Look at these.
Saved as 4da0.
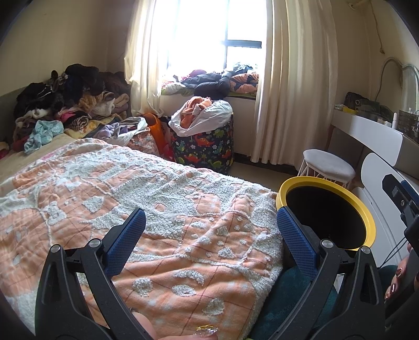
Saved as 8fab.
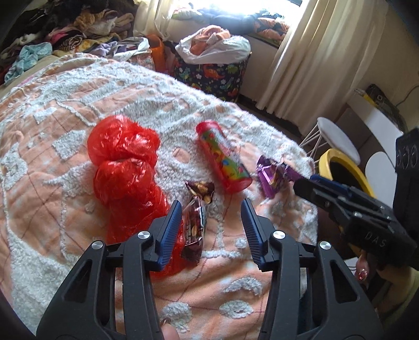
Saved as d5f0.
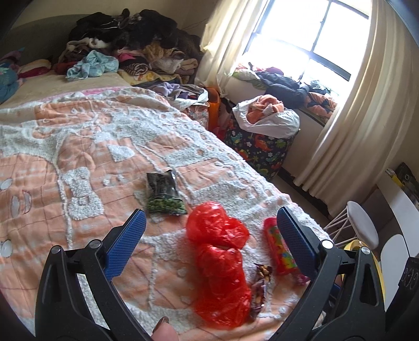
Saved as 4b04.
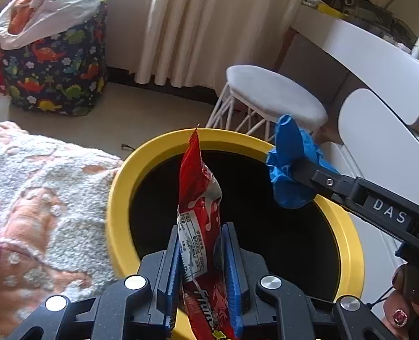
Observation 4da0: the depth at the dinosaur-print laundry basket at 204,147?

1195 mm

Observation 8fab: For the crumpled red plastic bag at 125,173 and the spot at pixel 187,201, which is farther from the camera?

the spot at pixel 187,201

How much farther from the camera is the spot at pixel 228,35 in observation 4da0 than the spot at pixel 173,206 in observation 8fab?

1589 mm

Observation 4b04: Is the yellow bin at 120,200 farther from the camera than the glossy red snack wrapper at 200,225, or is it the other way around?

the yellow bin

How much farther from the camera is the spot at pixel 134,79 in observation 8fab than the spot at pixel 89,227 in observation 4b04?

41 mm

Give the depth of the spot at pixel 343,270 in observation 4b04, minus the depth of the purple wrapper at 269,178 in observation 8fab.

58 mm

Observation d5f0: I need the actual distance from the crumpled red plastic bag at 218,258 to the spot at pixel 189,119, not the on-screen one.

439 mm

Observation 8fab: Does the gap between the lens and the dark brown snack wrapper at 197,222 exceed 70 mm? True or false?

true

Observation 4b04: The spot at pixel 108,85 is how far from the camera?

1317 mm

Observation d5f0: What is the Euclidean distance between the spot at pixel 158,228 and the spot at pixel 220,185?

130 mm

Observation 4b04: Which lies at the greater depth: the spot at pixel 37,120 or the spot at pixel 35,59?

the spot at pixel 37,120

